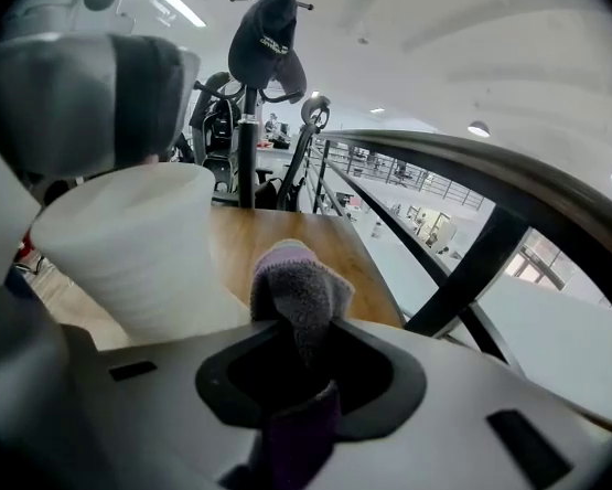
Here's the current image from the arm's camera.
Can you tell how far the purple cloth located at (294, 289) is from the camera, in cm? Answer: It's about 8.6 cm away.
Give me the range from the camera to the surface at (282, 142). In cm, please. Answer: Approximately 180.5 cm.
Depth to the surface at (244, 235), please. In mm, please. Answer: 369 mm or so.
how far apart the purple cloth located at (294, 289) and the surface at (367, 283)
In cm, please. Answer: Around 26.0 cm, point to point.
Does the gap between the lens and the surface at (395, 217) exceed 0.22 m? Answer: yes
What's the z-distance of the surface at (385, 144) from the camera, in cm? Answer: Approximately 40.0 cm.
